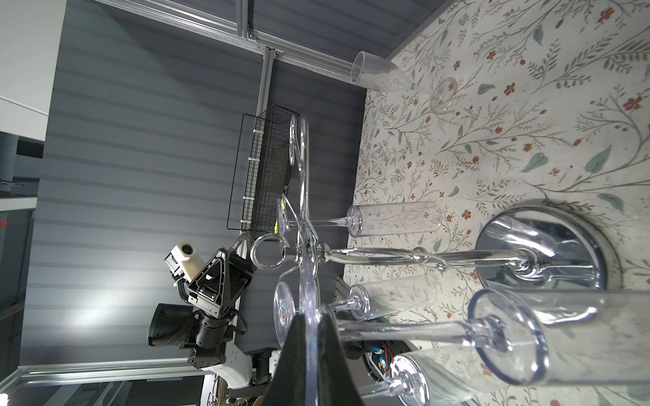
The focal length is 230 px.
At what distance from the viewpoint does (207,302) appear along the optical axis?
1.152 feet

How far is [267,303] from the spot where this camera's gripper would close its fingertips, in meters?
0.797

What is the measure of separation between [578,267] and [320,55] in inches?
32.76

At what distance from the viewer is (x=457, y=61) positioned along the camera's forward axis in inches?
18.52

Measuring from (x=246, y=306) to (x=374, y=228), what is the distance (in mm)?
643

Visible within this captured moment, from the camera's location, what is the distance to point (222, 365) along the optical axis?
0.478m

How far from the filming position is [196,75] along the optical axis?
735mm

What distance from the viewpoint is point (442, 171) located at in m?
0.473

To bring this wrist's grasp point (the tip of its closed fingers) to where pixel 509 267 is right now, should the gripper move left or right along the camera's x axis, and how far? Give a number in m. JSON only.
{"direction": "right", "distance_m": 0.272}

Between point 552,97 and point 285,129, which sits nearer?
point 552,97

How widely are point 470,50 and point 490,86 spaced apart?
100 millimetres

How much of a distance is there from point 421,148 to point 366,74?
0.724 ft

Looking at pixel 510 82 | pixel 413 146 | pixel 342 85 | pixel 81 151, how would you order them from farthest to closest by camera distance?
1. pixel 342 85
2. pixel 81 151
3. pixel 413 146
4. pixel 510 82

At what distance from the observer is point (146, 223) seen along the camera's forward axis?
2.314ft

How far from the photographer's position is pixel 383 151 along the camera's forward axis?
0.695 meters

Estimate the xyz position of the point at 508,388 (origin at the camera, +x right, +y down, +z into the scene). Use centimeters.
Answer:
(27.2, 24.8, 31.5)

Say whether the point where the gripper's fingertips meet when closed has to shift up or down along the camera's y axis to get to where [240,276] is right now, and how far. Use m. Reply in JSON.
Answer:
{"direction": "down", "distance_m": 0.089}

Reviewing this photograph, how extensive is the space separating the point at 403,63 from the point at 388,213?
1.686 ft

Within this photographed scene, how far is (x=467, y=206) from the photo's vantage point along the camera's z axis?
41.0 cm

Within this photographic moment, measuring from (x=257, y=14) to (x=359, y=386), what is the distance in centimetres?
106.2

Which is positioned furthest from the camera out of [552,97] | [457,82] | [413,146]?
[413,146]

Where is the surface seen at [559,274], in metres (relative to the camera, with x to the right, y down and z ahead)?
(0.294, 0.086, 0.271)

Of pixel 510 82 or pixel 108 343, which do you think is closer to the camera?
pixel 510 82

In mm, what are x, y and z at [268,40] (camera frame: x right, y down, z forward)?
(-148, -495, 764)

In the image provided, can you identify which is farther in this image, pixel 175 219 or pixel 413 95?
pixel 175 219

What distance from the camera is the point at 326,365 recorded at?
6.5cm

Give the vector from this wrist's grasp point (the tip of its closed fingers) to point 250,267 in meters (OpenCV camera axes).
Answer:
(-0.117, 0.071, 0.335)
